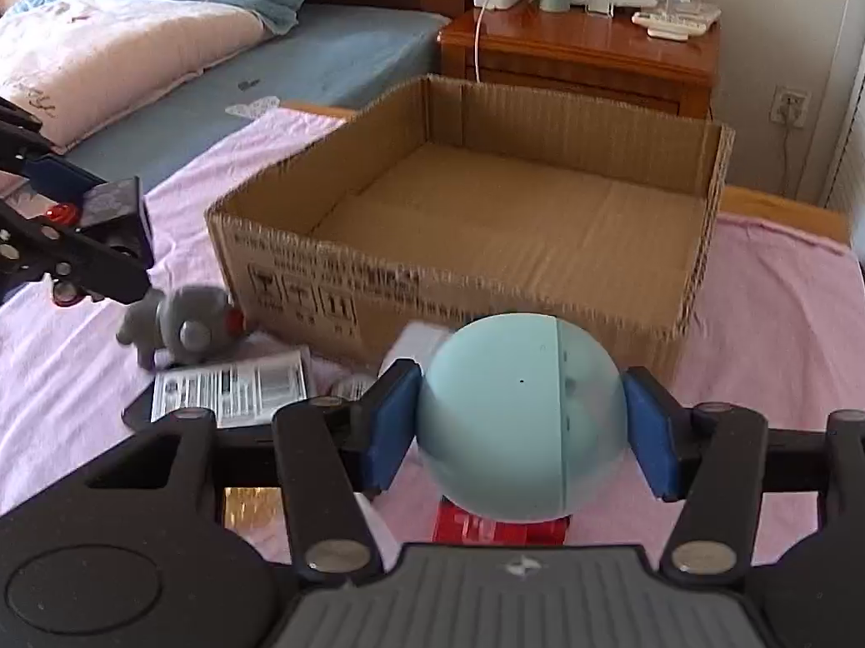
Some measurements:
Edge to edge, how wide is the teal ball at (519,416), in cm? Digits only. 4.2
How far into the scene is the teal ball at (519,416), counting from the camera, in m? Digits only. 0.114
